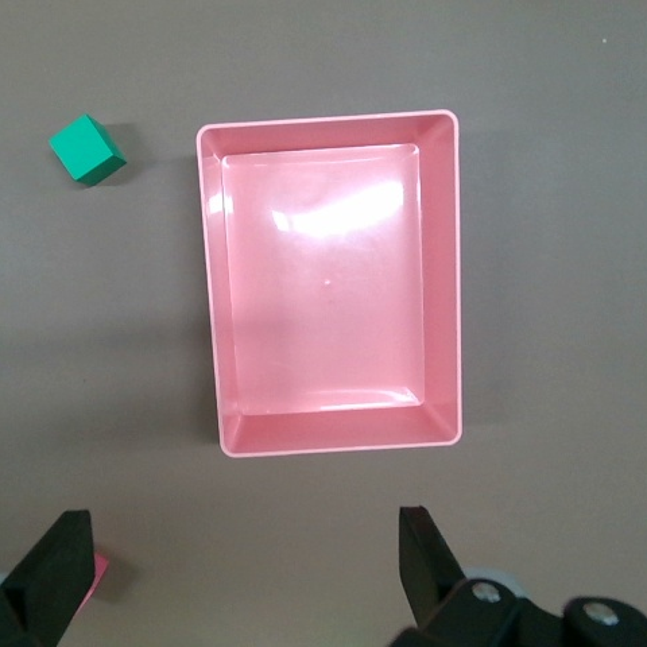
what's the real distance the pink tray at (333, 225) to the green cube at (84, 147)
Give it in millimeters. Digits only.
272

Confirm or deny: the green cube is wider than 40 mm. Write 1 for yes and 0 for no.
1

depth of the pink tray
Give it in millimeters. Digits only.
580

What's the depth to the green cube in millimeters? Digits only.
525

